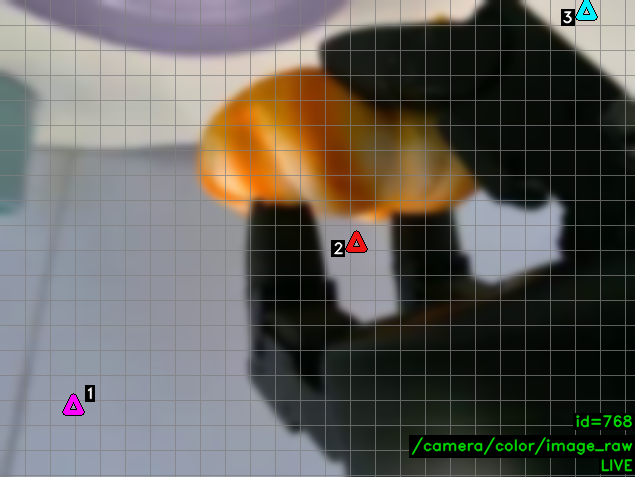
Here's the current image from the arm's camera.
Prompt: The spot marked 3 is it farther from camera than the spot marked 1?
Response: No.

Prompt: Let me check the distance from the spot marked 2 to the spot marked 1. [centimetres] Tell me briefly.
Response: 28.6 cm or so.

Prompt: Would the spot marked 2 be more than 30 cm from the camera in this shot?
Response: Yes.

